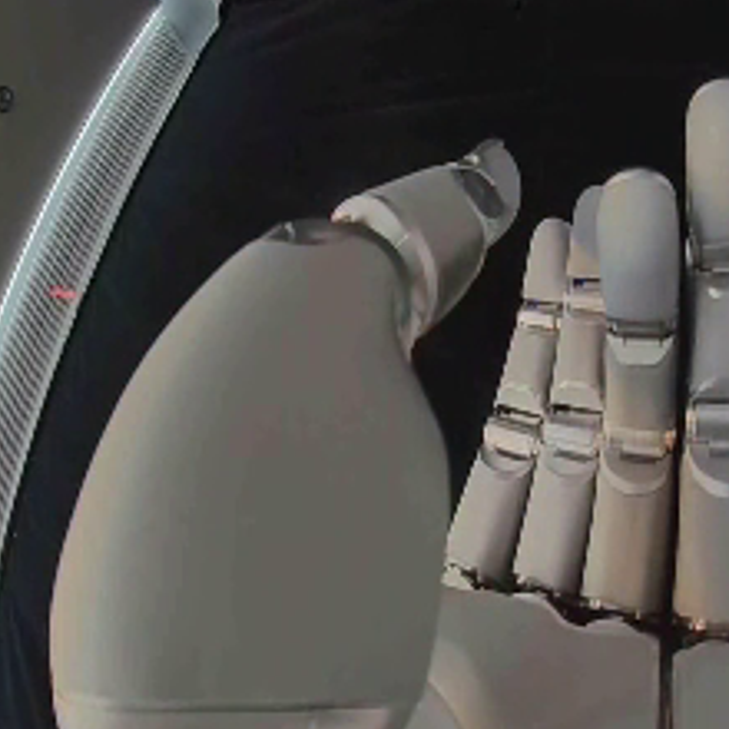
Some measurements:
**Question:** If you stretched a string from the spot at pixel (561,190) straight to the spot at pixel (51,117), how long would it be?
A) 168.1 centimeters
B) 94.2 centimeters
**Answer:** A

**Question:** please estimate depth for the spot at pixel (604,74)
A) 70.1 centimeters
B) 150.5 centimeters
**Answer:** A

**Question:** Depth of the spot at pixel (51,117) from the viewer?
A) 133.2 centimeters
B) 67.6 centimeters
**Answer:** A

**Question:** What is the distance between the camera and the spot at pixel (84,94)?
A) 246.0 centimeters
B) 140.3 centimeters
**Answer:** B

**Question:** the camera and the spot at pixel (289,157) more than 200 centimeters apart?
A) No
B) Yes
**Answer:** A

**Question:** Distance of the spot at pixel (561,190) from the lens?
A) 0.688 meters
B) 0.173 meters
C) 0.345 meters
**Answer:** A

